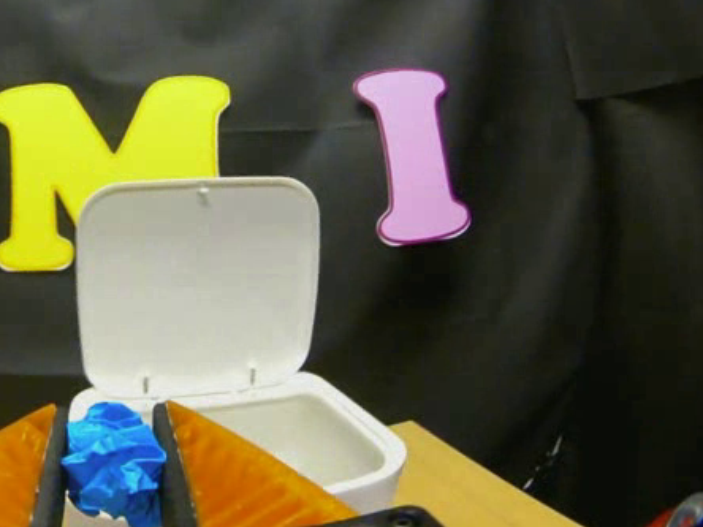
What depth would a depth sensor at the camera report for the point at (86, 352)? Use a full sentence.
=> The estimated depth of the point at (86, 352) from the camera is 32.3 cm.
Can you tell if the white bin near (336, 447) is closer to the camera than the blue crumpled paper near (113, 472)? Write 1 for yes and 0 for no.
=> 0
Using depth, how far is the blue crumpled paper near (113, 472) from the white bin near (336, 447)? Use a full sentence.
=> A string stretched from the blue crumpled paper near (113, 472) to the white bin near (336, 447) would measure 25.0 cm.
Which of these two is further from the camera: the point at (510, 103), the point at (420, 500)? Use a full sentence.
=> Comparing the point at (420, 500) and the point at (510, 103), the more distant object is the point at (510, 103).
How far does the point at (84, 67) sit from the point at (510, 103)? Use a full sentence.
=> From the point at (510, 103) to the point at (84, 67) it is 71.0 cm.
